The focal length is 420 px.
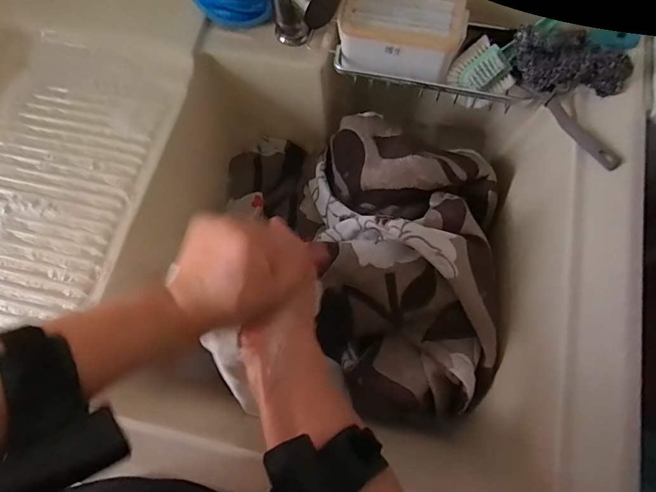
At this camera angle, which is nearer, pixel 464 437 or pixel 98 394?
pixel 98 394

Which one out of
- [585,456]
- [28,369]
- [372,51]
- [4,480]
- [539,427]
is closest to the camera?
[4,480]

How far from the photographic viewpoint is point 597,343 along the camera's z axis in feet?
1.179

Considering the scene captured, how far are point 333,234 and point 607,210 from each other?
293 mm

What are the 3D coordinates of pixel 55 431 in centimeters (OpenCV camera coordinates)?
(-15.3, 10.4, 23.5)

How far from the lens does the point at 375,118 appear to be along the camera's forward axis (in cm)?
53.6

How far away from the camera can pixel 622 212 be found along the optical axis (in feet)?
1.278

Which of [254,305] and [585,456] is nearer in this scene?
[254,305]

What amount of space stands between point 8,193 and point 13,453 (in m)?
0.336

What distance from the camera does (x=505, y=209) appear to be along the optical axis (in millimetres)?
541

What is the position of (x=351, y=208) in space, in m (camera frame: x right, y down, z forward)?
(0.031, -0.049, 0.541)

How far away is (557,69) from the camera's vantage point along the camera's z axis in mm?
420

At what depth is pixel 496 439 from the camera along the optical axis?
18.00 inches

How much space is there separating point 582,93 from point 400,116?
10.24 inches

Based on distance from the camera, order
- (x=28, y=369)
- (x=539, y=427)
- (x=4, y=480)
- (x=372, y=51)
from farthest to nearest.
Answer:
(x=372, y=51)
(x=539, y=427)
(x=28, y=369)
(x=4, y=480)

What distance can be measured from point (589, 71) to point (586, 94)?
3.0cm

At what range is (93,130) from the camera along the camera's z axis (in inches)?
18.79

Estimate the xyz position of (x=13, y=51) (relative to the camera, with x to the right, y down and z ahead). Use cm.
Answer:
(-38.3, -23.6, 50.6)

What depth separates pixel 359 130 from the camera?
1.742 feet

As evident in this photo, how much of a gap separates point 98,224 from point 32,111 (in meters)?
0.182

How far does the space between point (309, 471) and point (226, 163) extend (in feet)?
1.559

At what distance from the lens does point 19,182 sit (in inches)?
17.99

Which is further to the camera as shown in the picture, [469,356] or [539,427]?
[469,356]
